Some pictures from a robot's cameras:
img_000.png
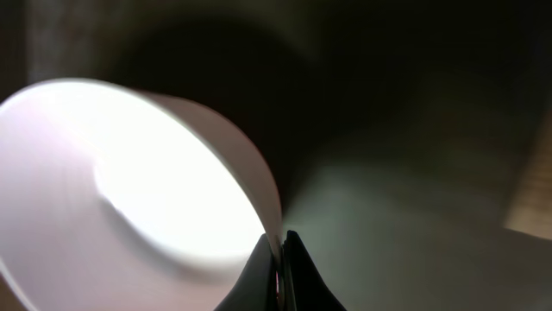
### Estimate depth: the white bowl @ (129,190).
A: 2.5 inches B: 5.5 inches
B

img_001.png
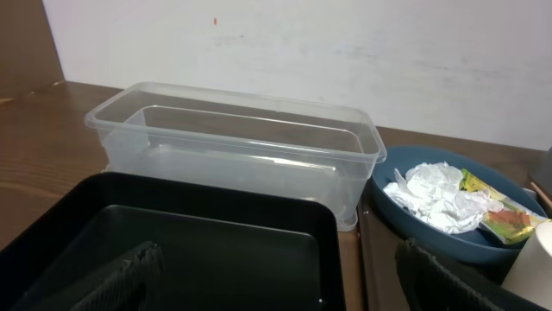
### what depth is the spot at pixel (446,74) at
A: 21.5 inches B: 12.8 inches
A

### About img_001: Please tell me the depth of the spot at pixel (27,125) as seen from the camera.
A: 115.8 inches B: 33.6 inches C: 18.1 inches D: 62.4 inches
C

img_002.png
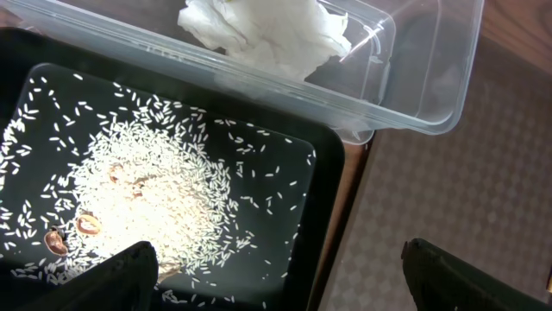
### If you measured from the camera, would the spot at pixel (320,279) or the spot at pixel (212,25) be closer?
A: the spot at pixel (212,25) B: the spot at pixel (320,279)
A

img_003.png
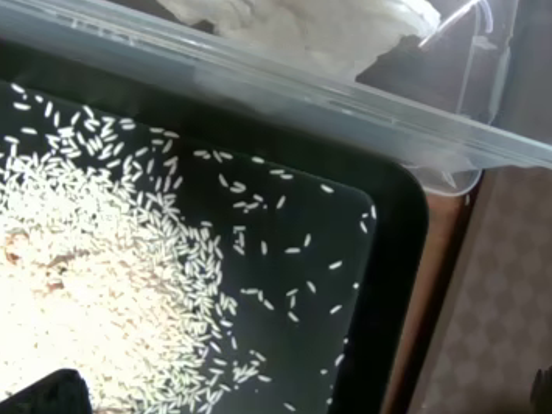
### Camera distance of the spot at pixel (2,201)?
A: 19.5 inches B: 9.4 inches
B

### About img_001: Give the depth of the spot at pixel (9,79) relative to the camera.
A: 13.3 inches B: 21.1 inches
B

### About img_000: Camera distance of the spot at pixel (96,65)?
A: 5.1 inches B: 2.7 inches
A

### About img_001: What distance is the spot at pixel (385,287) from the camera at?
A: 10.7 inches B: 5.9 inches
A

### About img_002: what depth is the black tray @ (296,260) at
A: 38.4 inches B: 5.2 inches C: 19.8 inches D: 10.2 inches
D

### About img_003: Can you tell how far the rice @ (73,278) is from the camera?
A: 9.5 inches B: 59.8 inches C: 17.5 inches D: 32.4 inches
A

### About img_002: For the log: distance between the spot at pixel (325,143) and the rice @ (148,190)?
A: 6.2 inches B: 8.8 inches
A

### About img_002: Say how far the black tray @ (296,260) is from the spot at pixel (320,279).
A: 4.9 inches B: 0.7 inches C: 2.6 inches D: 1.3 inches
D

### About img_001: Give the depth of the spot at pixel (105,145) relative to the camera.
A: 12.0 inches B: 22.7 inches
A

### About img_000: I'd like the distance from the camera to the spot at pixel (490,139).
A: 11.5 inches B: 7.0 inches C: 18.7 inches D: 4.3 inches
D

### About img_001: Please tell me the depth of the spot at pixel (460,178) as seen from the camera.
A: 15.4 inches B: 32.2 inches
A

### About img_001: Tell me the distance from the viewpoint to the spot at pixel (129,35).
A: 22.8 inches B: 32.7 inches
A

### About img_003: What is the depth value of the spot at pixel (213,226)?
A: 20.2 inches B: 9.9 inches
B

